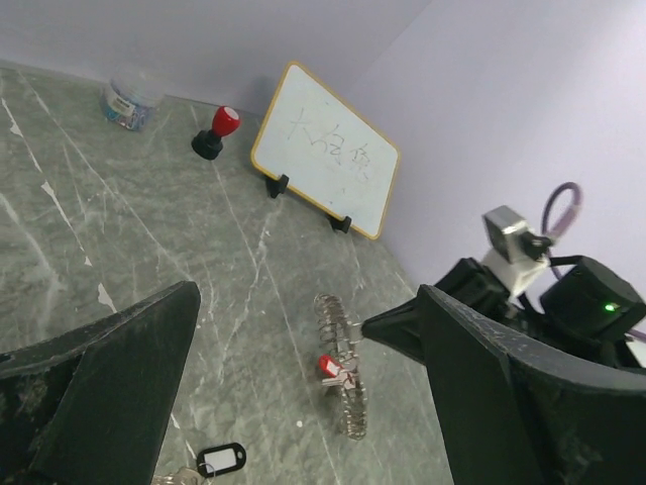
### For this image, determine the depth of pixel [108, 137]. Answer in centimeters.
46.3

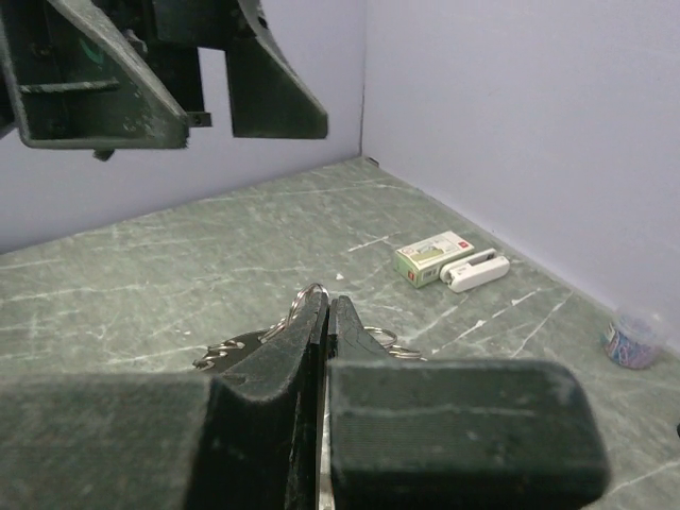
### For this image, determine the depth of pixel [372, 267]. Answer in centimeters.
64.0

